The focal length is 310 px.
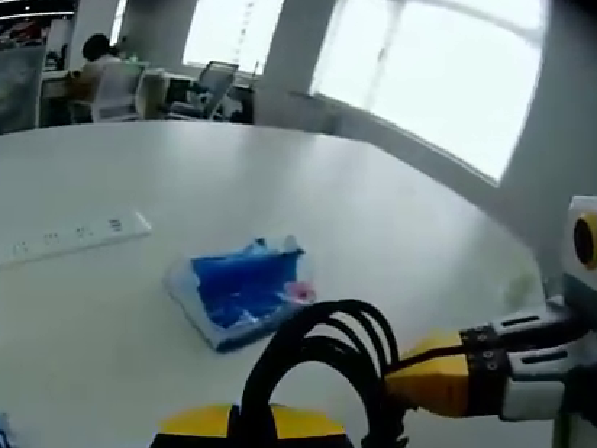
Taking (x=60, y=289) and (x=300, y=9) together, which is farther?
(x=300, y=9)

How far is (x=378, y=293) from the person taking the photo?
0.362 meters

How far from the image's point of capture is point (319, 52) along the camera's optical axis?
2318mm

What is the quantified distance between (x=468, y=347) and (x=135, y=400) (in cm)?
21.6

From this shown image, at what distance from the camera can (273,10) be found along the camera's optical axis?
2.498 metres

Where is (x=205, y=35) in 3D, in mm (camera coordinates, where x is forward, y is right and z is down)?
(3152, -1067, -2363)

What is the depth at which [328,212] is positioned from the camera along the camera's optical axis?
1.681ft

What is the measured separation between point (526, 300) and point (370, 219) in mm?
385

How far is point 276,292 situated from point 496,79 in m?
2.048

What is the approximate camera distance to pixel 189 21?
3.129 m

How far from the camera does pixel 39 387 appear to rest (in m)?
0.141

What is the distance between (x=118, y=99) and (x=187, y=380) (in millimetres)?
2393

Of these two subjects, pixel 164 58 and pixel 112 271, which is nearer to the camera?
pixel 112 271

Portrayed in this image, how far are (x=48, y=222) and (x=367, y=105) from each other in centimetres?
229.7

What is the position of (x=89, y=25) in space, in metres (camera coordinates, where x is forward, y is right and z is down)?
(3.119, -3.006, -3.176)

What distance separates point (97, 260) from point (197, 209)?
0.543ft

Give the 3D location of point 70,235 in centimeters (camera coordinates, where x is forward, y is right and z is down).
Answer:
(29.0, -26.7, 0.6)

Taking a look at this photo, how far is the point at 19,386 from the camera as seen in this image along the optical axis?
0.132 m

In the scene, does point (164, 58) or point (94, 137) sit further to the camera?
point (164, 58)

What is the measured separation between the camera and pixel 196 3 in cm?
301.7

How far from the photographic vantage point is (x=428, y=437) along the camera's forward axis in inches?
8.03

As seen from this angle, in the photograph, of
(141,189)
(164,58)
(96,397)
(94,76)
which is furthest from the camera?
(164,58)

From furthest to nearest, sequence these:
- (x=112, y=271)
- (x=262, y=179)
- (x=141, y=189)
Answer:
(x=262, y=179), (x=141, y=189), (x=112, y=271)
